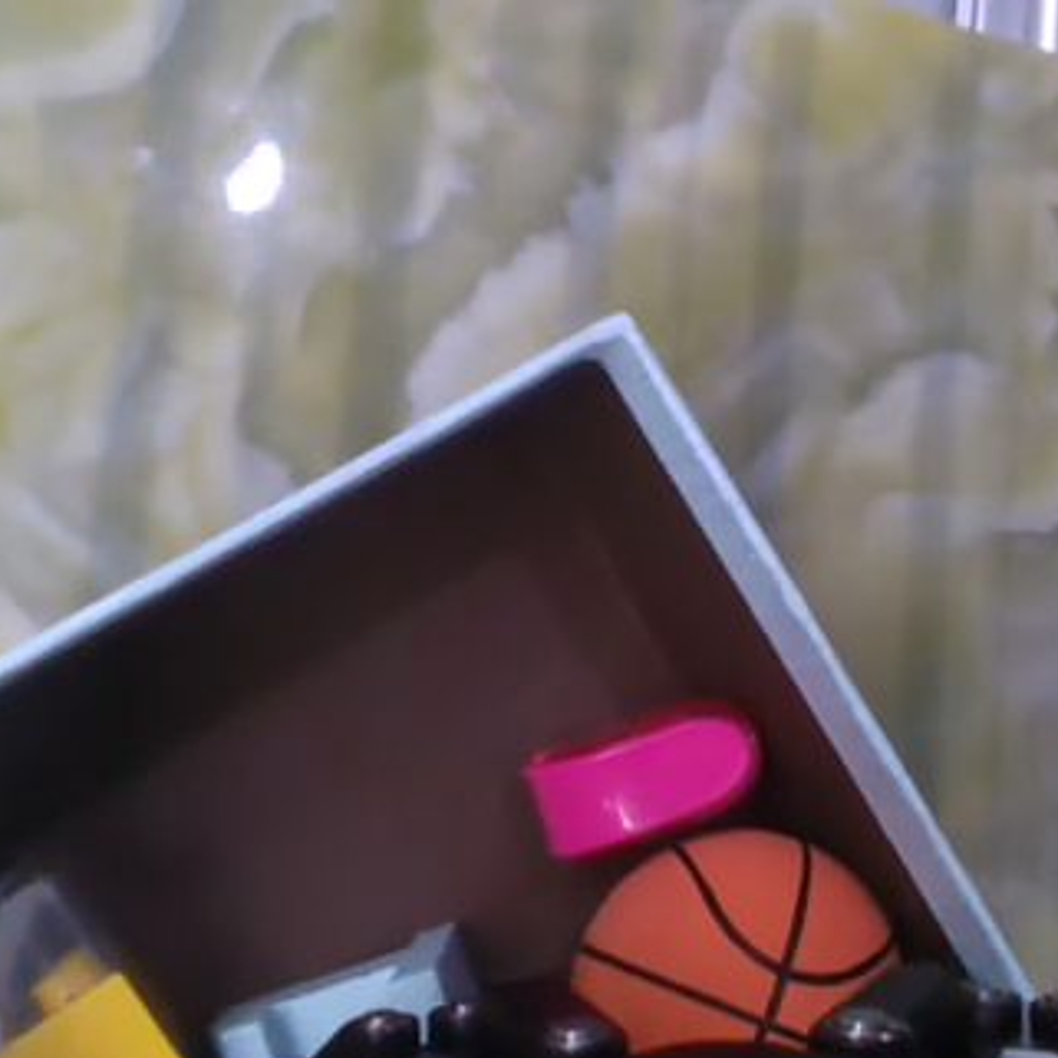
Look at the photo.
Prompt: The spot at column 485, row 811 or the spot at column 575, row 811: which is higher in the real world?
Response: The spot at column 575, row 811 is higher.

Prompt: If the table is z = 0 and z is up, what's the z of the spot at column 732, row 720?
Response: It's 1.5in up.

